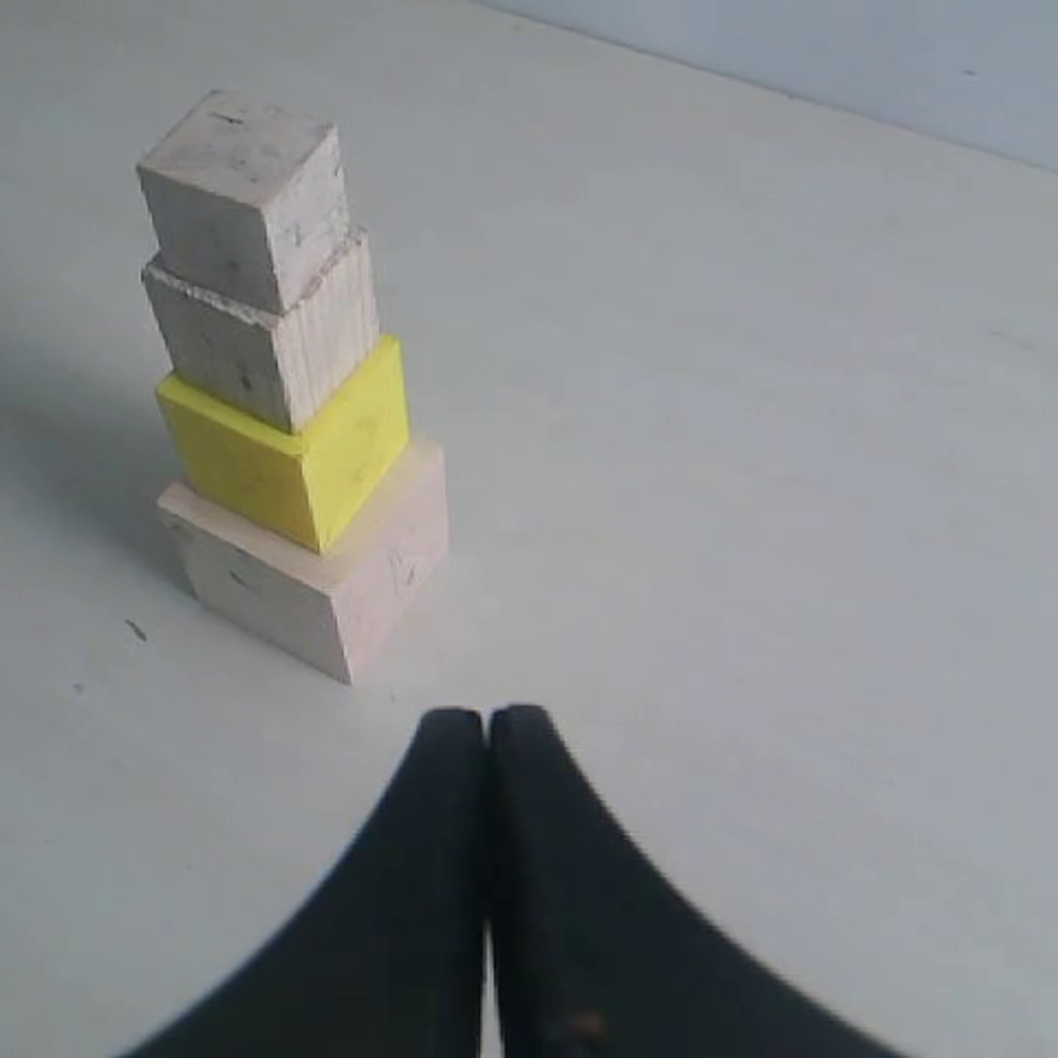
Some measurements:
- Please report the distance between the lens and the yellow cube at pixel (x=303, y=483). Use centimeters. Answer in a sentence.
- That's 35.9 cm.
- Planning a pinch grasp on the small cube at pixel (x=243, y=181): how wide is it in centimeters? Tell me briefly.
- About 6.2 cm, judging by the image.
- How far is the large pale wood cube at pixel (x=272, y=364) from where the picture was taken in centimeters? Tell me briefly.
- Approximately 32.4 cm.
